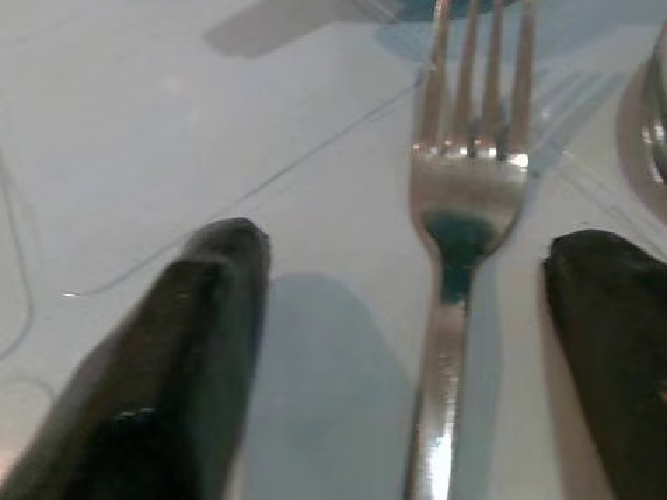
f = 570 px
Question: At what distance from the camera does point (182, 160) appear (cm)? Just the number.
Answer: 12.9

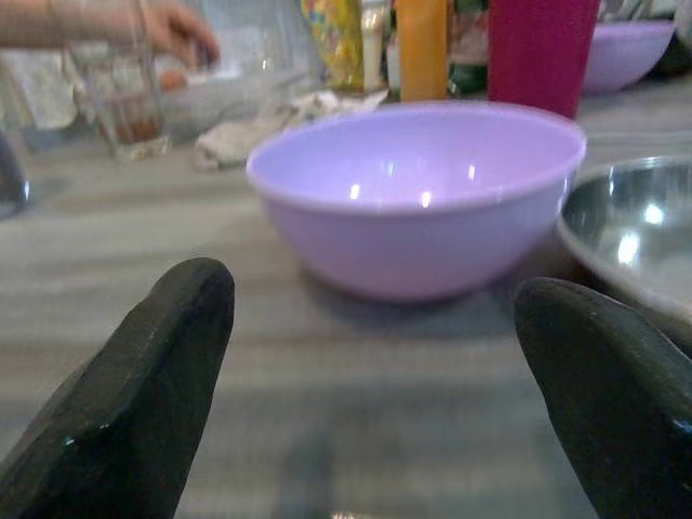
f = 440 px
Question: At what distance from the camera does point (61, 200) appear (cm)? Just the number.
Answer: 36.6

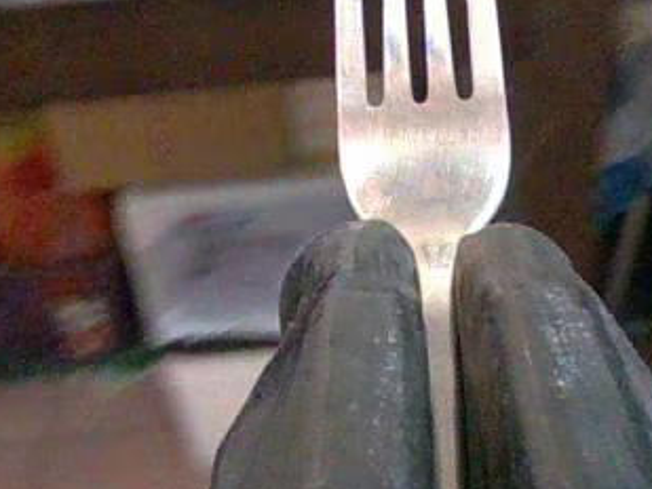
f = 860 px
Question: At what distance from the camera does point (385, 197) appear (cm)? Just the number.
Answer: 11.5

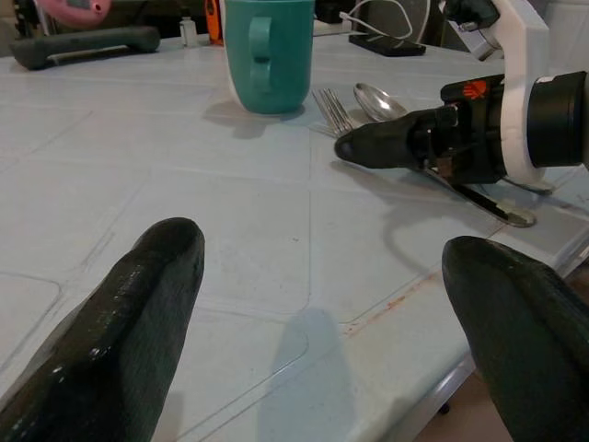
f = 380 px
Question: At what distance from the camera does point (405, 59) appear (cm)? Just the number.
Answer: 56.6

